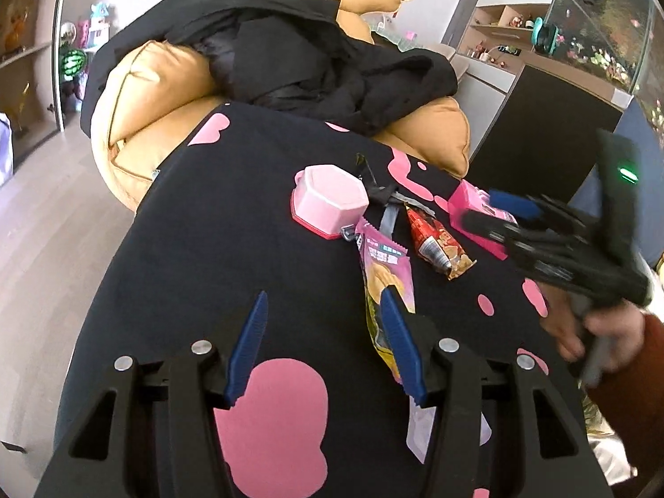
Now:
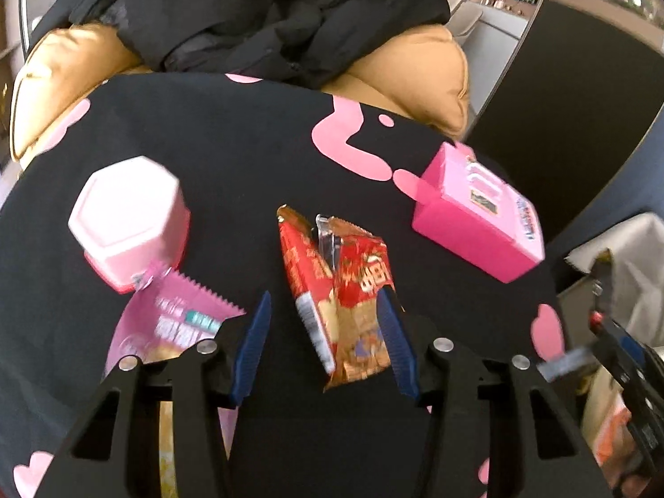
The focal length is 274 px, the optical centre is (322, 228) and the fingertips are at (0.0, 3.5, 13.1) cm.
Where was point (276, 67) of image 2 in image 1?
[357, 123]
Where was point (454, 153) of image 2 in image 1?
[469, 185]
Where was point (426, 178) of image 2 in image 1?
[452, 201]
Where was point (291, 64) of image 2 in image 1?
[364, 122]
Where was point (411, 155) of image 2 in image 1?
[440, 187]
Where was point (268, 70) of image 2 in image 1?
[353, 125]
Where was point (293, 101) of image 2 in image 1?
[371, 148]
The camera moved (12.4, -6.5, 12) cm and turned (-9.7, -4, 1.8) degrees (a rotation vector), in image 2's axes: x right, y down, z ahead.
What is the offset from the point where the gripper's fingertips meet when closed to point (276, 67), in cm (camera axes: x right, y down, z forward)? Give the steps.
In image 1: (357, 123)
Lens distortion: too large to triangulate
Estimated depth ~ 25.2 cm
Right of the camera ~ -4.8 cm
Down from the camera ~ -17.1 cm
From the fingertips = (right, down, depth) - fingertips = (-4.8, -17.1, 25.2) - (0.0, 3.5, 13.1) = (-4.8, -20.6, 12.1) cm
Between the fingers? no
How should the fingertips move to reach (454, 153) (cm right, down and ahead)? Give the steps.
In image 1: (469, 185)
Lens distortion: too large to triangulate
Estimated depth ~ 19.3 cm
Right of the camera ~ 10.4 cm
Down from the camera ~ -5.9 cm
From the fingertips = (right, down, depth) - fingertips = (10.4, -5.9, 19.3) - (0.0, 3.5, 13.1) = (10.4, -9.4, 6.2) cm
Between the fingers? no
